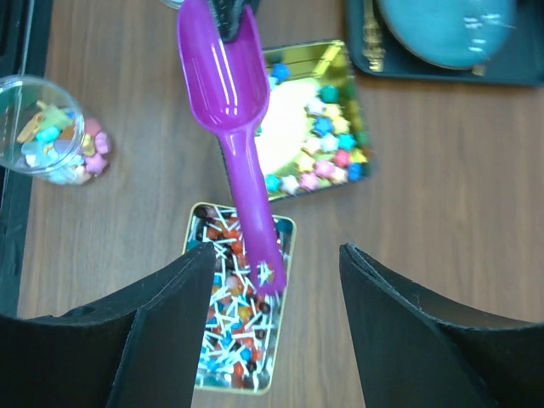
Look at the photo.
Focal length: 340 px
> After a 0.3m push forward along its pointing axis, is the end effector still shy of the purple plastic scoop @ (x=225, y=74)? (Y/N)
N
> Would lining up on the purple plastic scoop @ (x=225, y=74) mean heading right? (Y/N)
N
